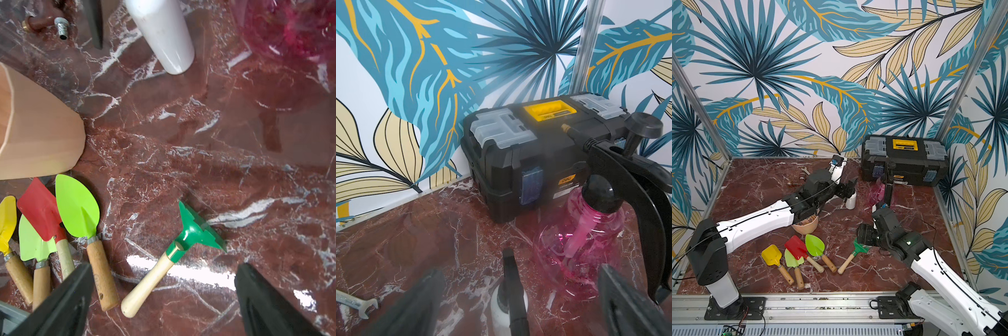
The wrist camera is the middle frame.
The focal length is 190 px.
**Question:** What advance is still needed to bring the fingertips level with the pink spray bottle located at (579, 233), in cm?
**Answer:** The pink spray bottle located at (579, 233) is 13.8 centimetres ahead.

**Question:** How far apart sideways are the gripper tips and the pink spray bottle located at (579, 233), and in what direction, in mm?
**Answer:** Approximately 86 millimetres to the right.

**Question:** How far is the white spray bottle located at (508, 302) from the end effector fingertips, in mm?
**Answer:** approx 100 millimetres

